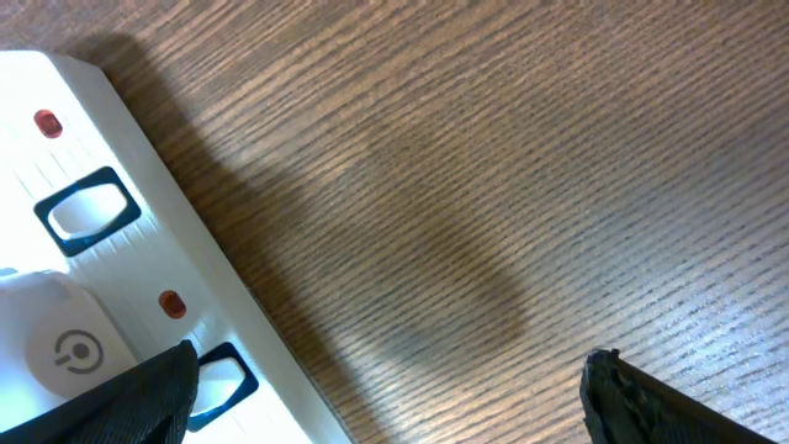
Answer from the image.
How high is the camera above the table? 11.3 centimeters
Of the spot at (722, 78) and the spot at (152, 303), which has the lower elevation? The spot at (722, 78)
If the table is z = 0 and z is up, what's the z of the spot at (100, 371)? 4.4 centimeters
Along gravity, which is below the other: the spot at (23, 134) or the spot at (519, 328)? The spot at (519, 328)
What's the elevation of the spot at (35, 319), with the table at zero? 4.8 centimeters
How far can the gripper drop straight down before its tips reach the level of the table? 2.4 centimeters
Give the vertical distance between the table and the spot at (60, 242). 2.5 centimeters
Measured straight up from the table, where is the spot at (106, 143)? 1.9 centimeters
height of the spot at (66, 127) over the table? 2.1 centimeters
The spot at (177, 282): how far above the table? 2.0 centimeters
